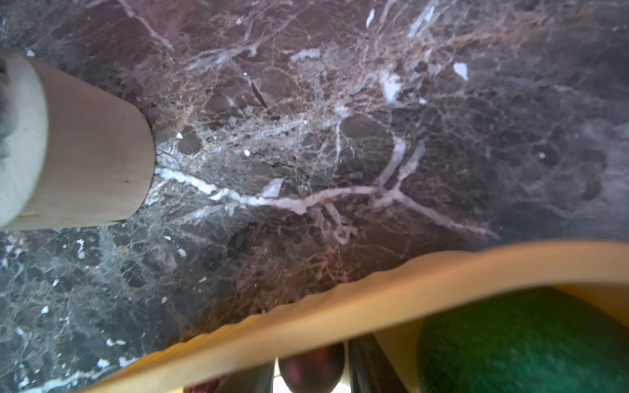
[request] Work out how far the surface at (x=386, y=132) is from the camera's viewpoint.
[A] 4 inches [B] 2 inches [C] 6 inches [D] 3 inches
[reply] [A]
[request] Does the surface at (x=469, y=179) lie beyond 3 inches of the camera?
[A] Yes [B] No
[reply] [A]
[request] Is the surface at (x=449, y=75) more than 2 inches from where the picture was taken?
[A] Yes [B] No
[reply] [A]
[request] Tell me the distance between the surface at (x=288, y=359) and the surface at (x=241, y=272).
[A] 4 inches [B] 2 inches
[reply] [B]
